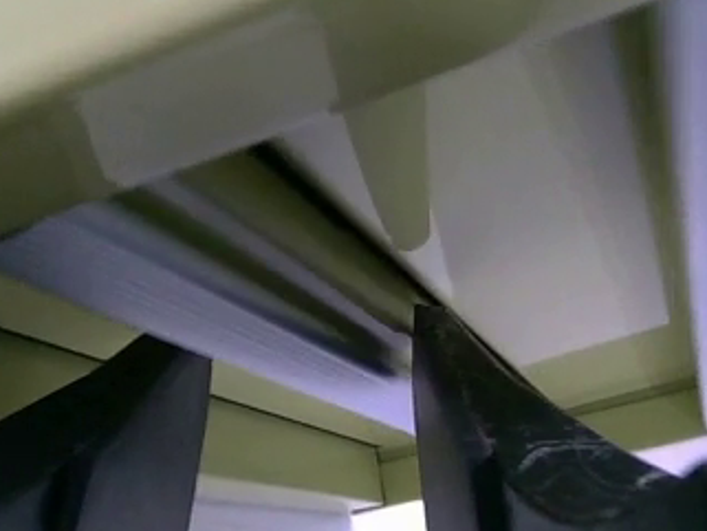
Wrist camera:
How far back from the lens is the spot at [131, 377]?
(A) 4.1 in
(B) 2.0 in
A
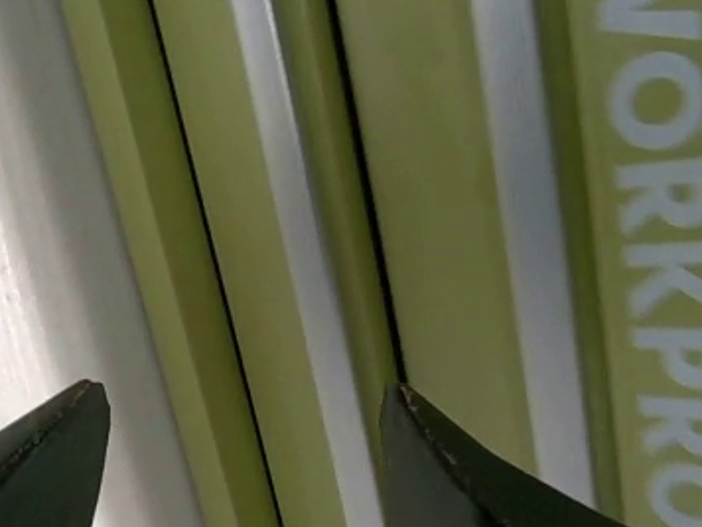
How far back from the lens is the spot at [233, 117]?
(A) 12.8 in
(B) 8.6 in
B
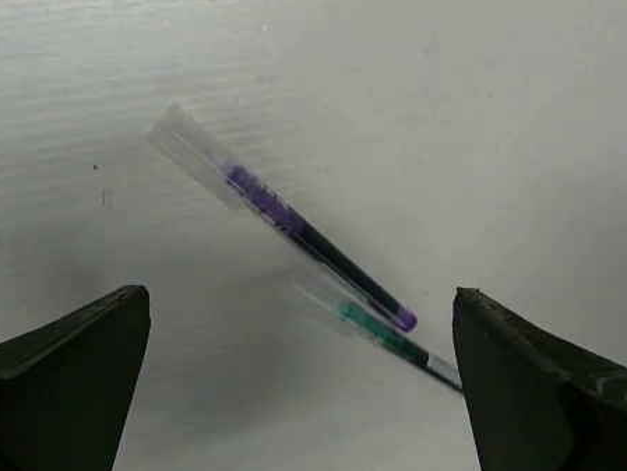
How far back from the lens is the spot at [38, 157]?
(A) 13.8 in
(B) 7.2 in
B
